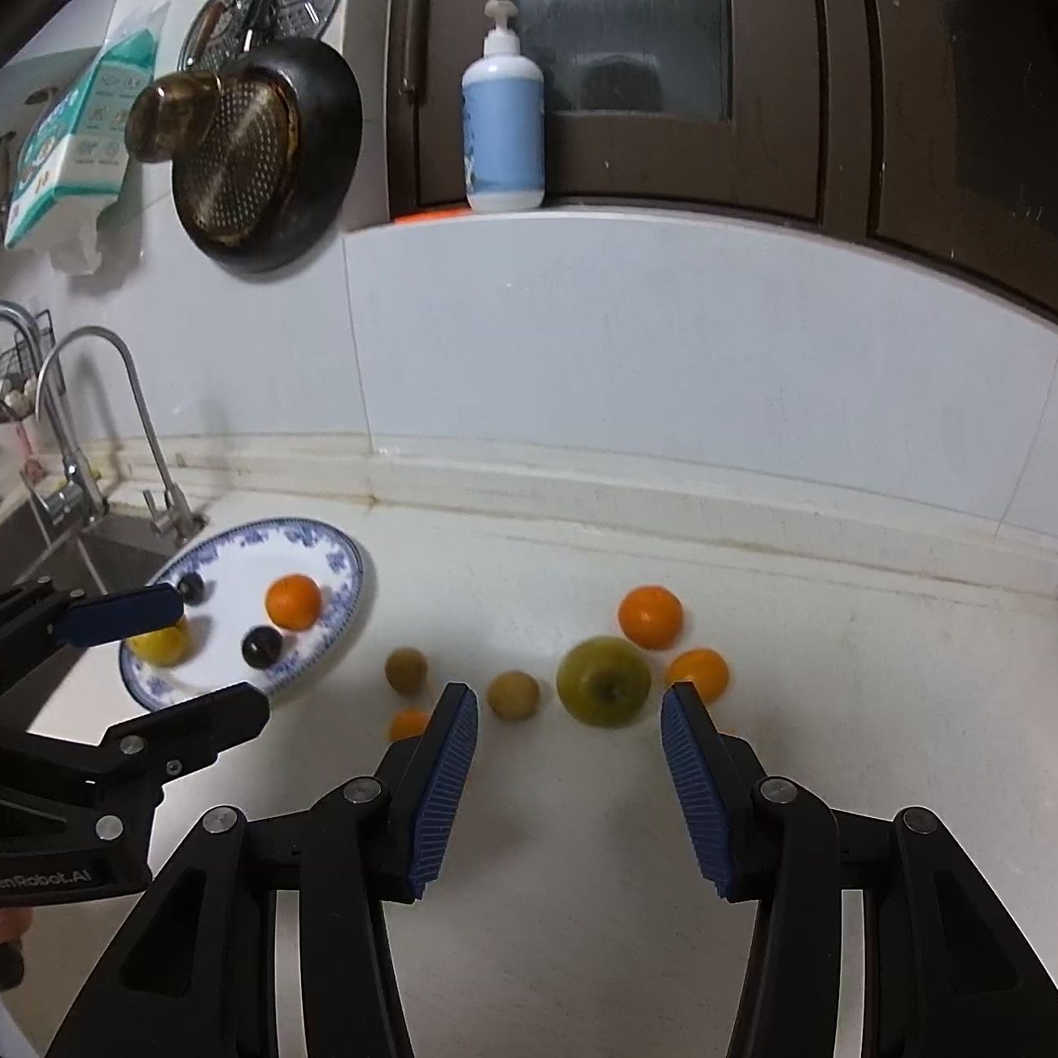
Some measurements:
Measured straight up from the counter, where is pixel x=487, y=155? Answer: ~29.4 cm
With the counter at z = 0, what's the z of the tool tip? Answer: ~12.6 cm
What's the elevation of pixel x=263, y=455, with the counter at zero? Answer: ~4.2 cm
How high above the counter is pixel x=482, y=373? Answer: ~12.1 cm
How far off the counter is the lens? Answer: ~23.5 cm
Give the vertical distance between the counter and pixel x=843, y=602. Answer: ~0.0 cm
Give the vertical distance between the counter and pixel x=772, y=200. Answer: ~27.5 cm
